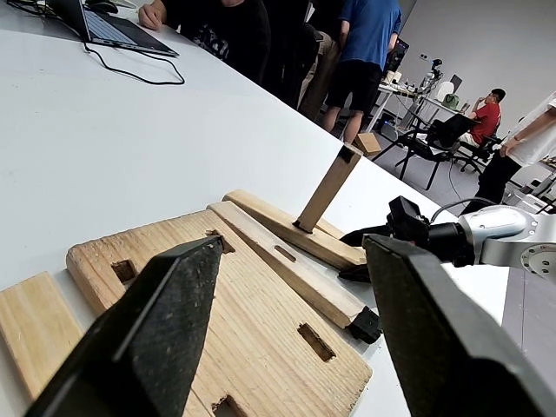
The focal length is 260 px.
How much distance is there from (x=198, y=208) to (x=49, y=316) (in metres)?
0.20

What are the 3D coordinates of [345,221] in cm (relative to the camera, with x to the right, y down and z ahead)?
(10.5, -0.5, 45.1)

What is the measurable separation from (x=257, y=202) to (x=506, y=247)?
0.31 m

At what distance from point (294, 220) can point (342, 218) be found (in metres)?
0.13

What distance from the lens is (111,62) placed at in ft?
1.88

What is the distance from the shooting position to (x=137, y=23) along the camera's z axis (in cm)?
88.1

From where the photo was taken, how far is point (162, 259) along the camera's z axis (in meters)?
0.07

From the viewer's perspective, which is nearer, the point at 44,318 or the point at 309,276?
the point at 44,318

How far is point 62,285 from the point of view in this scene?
201mm

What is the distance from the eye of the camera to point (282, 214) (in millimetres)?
362

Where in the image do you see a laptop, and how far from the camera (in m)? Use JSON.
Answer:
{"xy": [104, 30], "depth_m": 0.659}

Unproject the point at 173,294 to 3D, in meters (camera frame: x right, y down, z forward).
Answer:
(-0.027, 0.017, 0.065)

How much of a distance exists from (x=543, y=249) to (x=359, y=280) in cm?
21.3

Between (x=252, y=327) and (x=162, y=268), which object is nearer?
(x=162, y=268)

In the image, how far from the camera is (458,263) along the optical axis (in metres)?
0.33

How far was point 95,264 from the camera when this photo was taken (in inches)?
7.74

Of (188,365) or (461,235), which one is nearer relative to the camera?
(188,365)

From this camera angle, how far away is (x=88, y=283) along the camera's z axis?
0.612 ft
